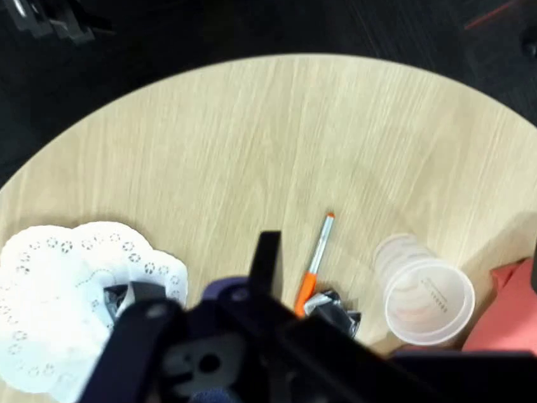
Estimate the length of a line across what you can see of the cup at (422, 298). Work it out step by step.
Physical size ≈ 11.5 cm
Opposite edges: (374, 262), (462, 328)
Apparent size = √((462 - 374)² + (328 - 262)²) = 110 px
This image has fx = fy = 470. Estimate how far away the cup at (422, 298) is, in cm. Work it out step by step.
Depth = focal length × physical size / apparent size = 470 × 11.5 / 110 = 49.1 cm
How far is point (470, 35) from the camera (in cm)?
131.5
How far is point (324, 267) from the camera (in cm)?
56.2
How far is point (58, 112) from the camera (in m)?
1.20
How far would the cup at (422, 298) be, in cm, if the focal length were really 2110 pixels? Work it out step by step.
Depth = focal length × physical size / apparent size = 2110 × 11.5 / 110 = 220.6 cm
